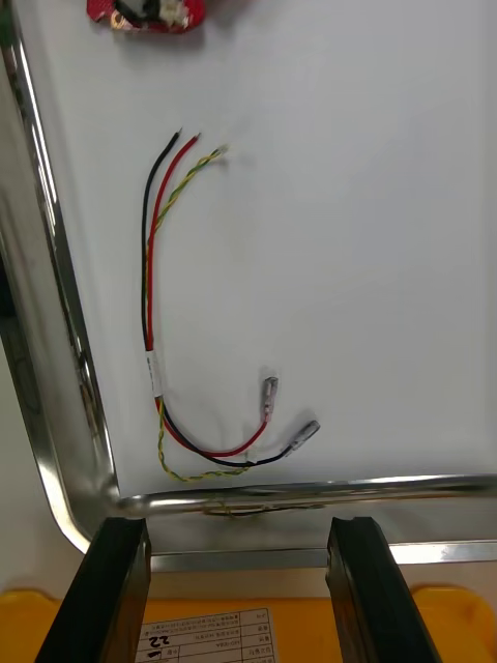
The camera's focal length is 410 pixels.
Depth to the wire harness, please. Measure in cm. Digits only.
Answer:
19.5
